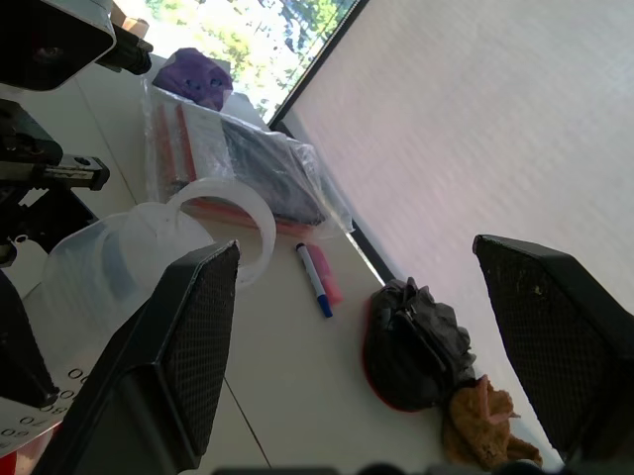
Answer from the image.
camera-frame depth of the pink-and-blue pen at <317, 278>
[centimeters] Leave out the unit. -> 58.1
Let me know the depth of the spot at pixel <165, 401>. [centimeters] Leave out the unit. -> 6.1
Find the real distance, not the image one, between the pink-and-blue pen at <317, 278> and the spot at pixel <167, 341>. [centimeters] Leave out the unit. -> 52.2
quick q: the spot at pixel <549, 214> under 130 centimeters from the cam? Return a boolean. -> true
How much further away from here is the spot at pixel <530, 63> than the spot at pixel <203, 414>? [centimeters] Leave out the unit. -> 66.3
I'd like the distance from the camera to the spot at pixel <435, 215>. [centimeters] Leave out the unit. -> 85.9
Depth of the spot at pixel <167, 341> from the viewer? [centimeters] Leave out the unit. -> 6.1
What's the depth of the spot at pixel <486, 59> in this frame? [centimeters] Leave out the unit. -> 78.6
